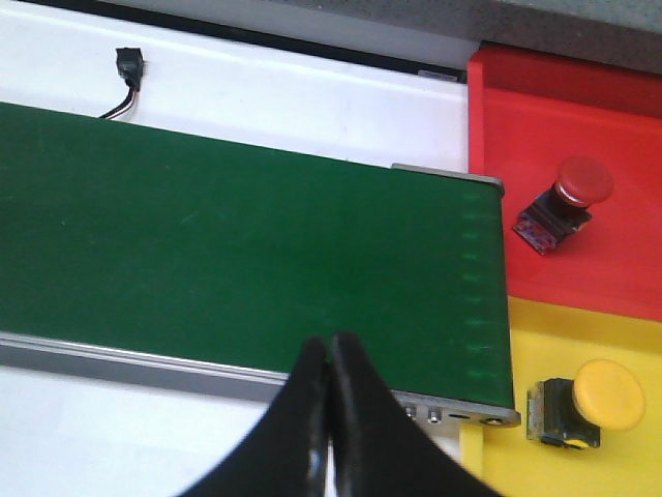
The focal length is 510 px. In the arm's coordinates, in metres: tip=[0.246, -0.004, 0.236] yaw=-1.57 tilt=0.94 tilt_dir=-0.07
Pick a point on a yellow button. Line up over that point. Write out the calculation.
Yellow button: pixel (607, 393)
Going straight down, the gripper lands at: (313, 481)
Gap right in the image ≈ 0.158 m
Gap up in the image ≈ 0.042 m
Image right, in the arm's axes = (cos(yaw), sin(yaw)) = (cos(-1.57), sin(-1.57)) = (0.001, -1.000)
Image up, in the arm's axes = (-sin(yaw), cos(yaw)) = (1.000, 0.001)
Move = gap right × image right + gap up × image up = 0.158 × (0.001, -1.000) + 0.042 × (1.000, 0.001) = (0.042, -0.158) m
New position = tip + move = (0.246, -0.004) + (0.042, -0.158) = (0.288, -0.162) m
Length of the move = √(0.042² + (-0.158)²) = 0.163 m
Lined up before the move (within 0.02 m)? 0.163 ≥ 0.02, so no
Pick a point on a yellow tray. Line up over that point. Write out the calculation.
Yellow tray: pixel (554, 337)
Going straight down, the gripper lands at: (313, 481)
Gap right in the image ≈ 0.176 m
Gap up in the image ≈ 0.103 m
Image right, in the arm's axes = (cos(yaw), sin(yaw)) = (cos(-1.57), sin(-1.57)) = (0.001, -1.000)
Image up, in the arm's axes = (-sin(yaw), cos(yaw)) = (1.000, 0.001)
Move = gap right × image right + gap up × image up = 0.176 × (0.001, -1.000) + 0.103 × (1.000, 0.001) = (0.103, -0.176) m
New position = tip + move = (0.246, -0.004) + (0.103, -0.176) = (0.349, -0.180) m
Length of the move = √(0.103² + (-0.176)²) = 0.204 m
Lined up before the move (within 0.02 m)? 0.204 ≥ 0.02, so no
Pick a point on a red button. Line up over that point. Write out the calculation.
Red button: pixel (584, 183)
Going straight down, the gripper lands at: (313, 481)
Gap right in the image ≈ 0.183 m
Gap up in the image ≈ 0.182 m
Image right, in the arm's axes = (cos(yaw), sin(yaw)) = (cos(-1.57), sin(-1.57)) = (0.001, -1.000)
Image up, in the arm's axes = (-sin(yaw), cos(yaw)) = (1.000, 0.001)
Move = gap right × image right + gap up × image up = 0.183 × (0.001, -1.000) + 0.182 × (1.000, 0.001) = (0.182, -0.183) m
New position = tip + move = (0.246, -0.004) + (0.182, -0.183) = (0.428, -0.187) m
Length of the move = √(0.182² + (-0.183)²) = 0.258 m
Lined up before the move (within 0.02 m)? 0.258 ≥ 0.02, so no
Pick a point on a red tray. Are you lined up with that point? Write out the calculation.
Red tray: pixel (543, 109)
Going straight down, the gripper lands at: (313, 481)
Gap right in the image ≈ 0.220 m
Gap up in the image ≈ 0.329 m
Image right, in the arm's axes = (cos(yaw), sin(yaw)) = (cos(-1.57), sin(-1.57)) = (0.001, -1.000)
Image up, in the arm's axes = (-sin(yaw), cos(yaw)) = (1.000, 0.001)
Move = gap right × image right + gap up × image up = 0.220 × (0.001, -1.000) + 0.329 × (1.000, 0.001) = (0.329, -0.220) m
New position = tip + move = (0.246, -0.004) + (0.329, -0.220) = (0.575, -0.224) m
Length of the move = √(0.329² + (-0.220)²) = 0.396 m
Lined up (within 0.02 m)? 0.396 ≥ 0.02, so no
